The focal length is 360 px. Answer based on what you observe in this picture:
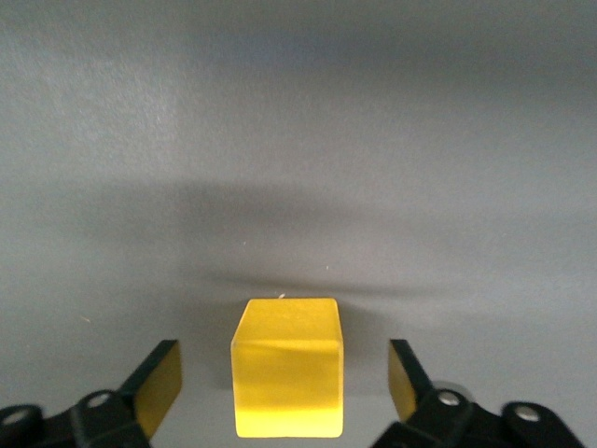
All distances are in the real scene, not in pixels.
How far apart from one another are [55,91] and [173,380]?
0.16 m

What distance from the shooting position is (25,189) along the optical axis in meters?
0.19

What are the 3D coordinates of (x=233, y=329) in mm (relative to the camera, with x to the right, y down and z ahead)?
(-39, 60, 210)

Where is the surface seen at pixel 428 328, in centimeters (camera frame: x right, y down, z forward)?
(7.4, 6.0, 20.9)

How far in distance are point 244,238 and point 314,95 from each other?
84mm

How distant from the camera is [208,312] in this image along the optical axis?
8.19 inches

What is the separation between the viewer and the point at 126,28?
6.99 inches

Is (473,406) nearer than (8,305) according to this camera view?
Yes

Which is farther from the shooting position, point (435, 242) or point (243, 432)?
point (435, 242)

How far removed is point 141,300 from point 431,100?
19.3 centimetres

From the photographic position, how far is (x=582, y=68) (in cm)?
18.0

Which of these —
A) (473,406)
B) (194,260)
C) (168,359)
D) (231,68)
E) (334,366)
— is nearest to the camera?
(473,406)

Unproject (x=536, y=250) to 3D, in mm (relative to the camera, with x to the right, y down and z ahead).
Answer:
(131, 14, 199)

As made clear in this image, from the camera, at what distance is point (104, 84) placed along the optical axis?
0.600ft

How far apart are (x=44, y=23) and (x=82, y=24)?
0.062 ft

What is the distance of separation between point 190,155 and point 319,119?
0.230 ft

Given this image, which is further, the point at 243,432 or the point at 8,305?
the point at 8,305

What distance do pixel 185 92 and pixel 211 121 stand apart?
0.02 metres

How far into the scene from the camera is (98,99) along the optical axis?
185 mm

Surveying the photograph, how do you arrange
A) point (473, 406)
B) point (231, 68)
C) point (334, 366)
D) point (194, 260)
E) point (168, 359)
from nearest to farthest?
1. point (473, 406)
2. point (168, 359)
3. point (334, 366)
4. point (231, 68)
5. point (194, 260)

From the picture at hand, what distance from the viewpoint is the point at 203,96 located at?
0.18 metres

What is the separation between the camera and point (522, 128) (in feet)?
0.61

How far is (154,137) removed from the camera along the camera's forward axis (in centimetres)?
18.8
